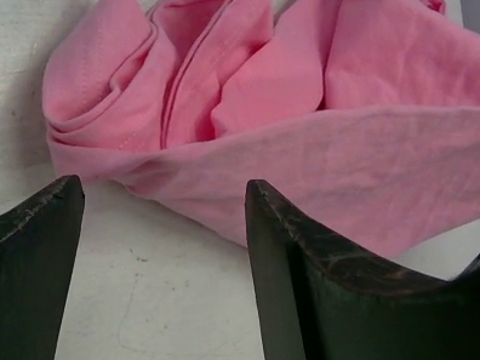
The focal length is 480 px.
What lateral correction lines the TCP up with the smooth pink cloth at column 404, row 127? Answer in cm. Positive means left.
-10.9
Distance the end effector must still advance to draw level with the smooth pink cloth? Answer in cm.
6.1
